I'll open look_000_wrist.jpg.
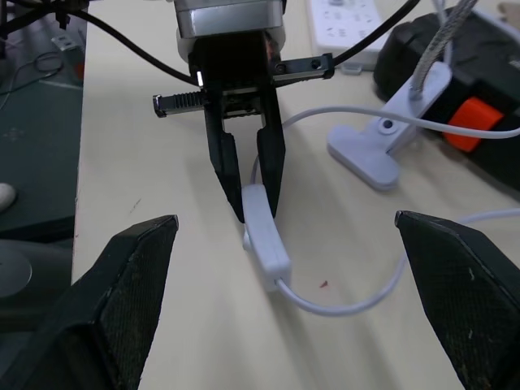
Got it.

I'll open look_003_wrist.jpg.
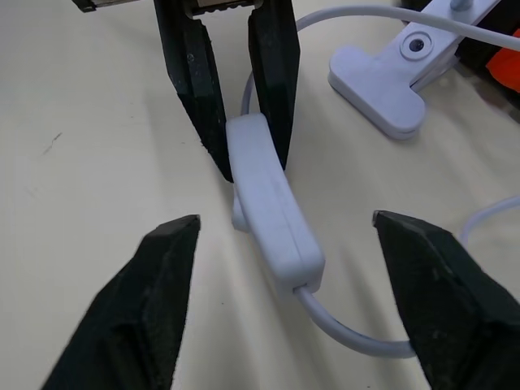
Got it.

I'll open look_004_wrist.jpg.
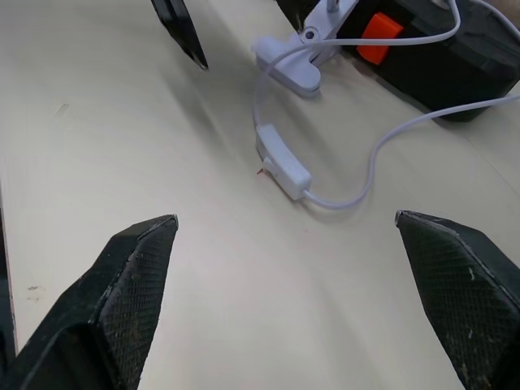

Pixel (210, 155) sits two hundred thirty-six millimetres from the camera.
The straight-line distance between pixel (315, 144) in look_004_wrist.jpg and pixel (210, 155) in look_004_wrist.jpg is eighty-nine millimetres.
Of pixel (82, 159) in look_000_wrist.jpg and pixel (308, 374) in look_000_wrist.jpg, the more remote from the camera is pixel (82, 159) in look_000_wrist.jpg.
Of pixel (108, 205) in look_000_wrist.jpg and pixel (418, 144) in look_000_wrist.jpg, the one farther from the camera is pixel (418, 144) in look_000_wrist.jpg.
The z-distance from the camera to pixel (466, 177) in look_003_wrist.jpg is one hundred ninety-one millimetres.
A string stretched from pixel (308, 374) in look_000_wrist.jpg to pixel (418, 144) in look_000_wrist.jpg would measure two hundred twenty-six millimetres.
